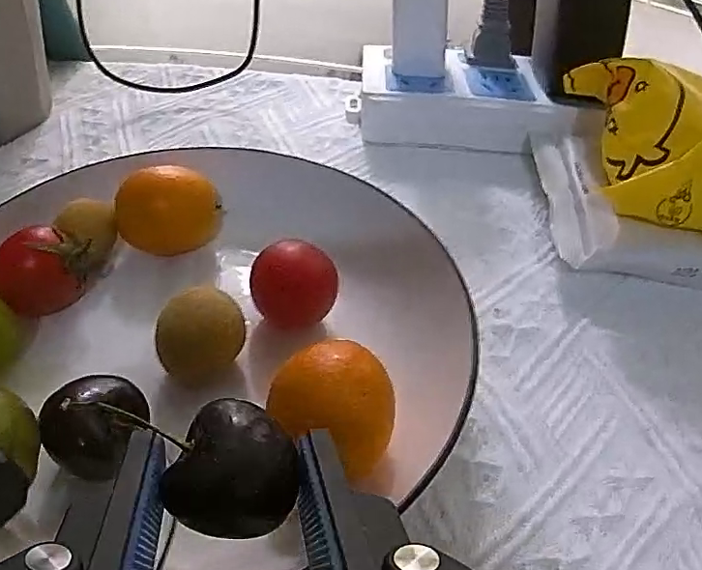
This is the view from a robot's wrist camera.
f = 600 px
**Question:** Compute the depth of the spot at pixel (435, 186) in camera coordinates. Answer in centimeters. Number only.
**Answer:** 26

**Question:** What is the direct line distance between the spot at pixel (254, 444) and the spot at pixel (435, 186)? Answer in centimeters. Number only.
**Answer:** 18

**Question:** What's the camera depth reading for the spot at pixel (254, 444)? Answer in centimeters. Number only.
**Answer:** 11

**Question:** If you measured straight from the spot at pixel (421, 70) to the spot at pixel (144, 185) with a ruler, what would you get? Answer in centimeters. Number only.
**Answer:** 16

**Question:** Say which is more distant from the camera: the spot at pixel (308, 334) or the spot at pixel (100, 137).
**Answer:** spot at pixel (100, 137)

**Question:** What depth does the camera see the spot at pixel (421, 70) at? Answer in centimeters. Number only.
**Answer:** 29

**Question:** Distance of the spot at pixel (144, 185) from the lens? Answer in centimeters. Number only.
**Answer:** 20

